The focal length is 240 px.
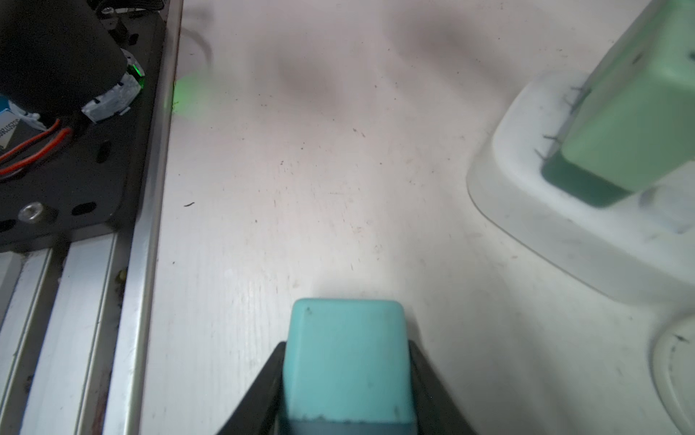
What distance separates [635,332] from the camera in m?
0.102

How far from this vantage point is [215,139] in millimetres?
156

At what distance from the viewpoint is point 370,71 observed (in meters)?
0.185

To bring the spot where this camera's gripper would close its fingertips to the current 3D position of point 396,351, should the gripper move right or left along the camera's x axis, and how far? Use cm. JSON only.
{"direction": "right", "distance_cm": 1.7}

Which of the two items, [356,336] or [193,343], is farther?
[193,343]

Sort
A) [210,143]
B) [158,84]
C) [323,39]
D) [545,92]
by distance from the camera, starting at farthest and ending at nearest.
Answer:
1. [323,39]
2. [158,84]
3. [210,143]
4. [545,92]

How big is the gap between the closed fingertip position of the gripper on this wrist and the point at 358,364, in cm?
2.1

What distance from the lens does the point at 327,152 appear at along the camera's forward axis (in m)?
0.149

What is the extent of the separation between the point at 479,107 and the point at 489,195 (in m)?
0.080

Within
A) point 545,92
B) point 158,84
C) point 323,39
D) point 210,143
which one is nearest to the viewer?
point 545,92

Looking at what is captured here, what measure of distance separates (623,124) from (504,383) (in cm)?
9.1

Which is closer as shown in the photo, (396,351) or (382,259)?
(396,351)

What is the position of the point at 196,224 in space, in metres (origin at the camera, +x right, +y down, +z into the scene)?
(-0.079, 0.005, 0.128)

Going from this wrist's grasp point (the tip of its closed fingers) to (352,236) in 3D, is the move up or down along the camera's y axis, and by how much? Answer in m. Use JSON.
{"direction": "up", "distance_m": 0.040}

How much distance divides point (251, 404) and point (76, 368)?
0.300 feet

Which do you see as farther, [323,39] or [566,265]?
[323,39]

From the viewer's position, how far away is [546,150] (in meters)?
0.105

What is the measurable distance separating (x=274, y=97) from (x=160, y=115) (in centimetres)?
7.7

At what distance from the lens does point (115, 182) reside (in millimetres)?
129

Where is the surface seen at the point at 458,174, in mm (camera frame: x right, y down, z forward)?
(64, -21, 140)

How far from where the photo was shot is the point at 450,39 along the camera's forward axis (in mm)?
205

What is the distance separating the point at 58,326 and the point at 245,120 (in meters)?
0.131

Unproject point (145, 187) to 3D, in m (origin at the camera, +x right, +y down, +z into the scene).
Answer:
(-0.115, -0.014, 0.139)

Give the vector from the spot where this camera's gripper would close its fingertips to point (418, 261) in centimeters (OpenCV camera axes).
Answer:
(3.6, -2.9, 2.3)

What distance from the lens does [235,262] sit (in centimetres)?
11.8

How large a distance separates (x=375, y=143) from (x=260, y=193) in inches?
2.93

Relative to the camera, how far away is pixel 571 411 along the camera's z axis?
0.091 metres
